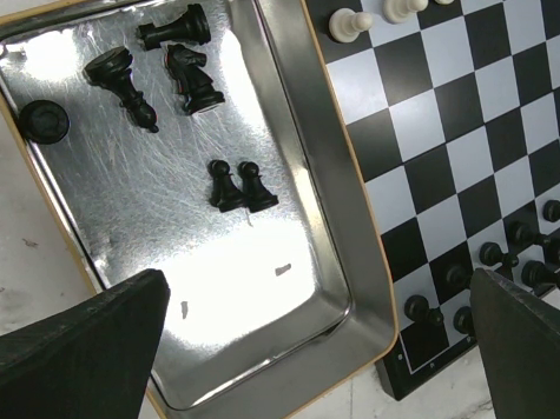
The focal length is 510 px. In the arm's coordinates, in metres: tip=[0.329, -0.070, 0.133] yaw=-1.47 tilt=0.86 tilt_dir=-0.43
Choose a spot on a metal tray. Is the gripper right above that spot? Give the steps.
Metal tray: pixel (280, 321)
Going straight down, the gripper lands at: (205, 222)
Offset right in the picture ~ 0.039 m
Offset up in the picture ~ -0.059 m
Picture right, in the arm's axes = (cos(yaw), sin(yaw)) = (cos(-1.47), sin(-1.47)) = (0.101, -0.995)
Picture up, in the arm's axes = (-sin(yaw), cos(yaw)) = (0.995, 0.101)
Move = offset right * picture right + offset up * picture up = 0.039 * (0.101, -0.995) + (-0.059) * (0.995, 0.101) = (-0.055, -0.045) m
New position = tip + move = (0.329, -0.070) + (-0.055, -0.045) = (0.274, -0.115) m
Length of the move = sqrt((-0.055)**2 + (-0.045)**2) = 0.071 m
Lined up (within 0.02 m)? 0.071 >= 0.02, so no
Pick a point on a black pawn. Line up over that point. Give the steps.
Black pawn: pixel (262, 198)
Going straight down, the gripper lands at: (205, 222)
Offset right in the picture ~ 0.025 m
Offset up in the picture ~ 0.012 m
Picture right, in the arm's axes = (cos(yaw), sin(yaw)) = (cos(-1.47), sin(-1.47)) = (0.101, -0.995)
Picture up, in the arm's axes = (-sin(yaw), cos(yaw)) = (0.995, 0.101)
Move = offset right * picture right + offset up * picture up = 0.025 * (0.101, -0.995) + 0.012 * (0.995, 0.101) = (0.014, -0.024) m
New position = tip + move = (0.329, -0.070) + (0.014, -0.024) = (0.343, -0.094) m
Length of the move = sqrt(0.014**2 + (-0.024)**2) = 0.028 m
Lined up before moving (within 0.02 m)? 0.028 >= 0.02, so no
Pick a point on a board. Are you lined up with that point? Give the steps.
Board: pixel (492, 91)
Going straight down, the gripper lands at: (205, 222)
Offset right in the picture ~ 0.170 m
Offset up in the picture ~ 0.067 m
Picture right, in the arm's axes = (cos(yaw), sin(yaw)) = (cos(-1.47), sin(-1.47)) = (0.101, -0.995)
Picture up, in the arm's axes = (-sin(yaw), cos(yaw)) = (0.995, 0.101)
Move = offset right * picture right + offset up * picture up = 0.170 * (0.101, -0.995) + 0.067 * (0.995, 0.101) = (0.084, -0.162) m
New position = tip + move = (0.329, -0.070) + (0.084, -0.162) = (0.413, -0.232) m
Length of the move = sqrt(0.084**2 + (-0.162)**2) = 0.182 m
Lined up (within 0.02 m)? 0.182 >= 0.02, so no
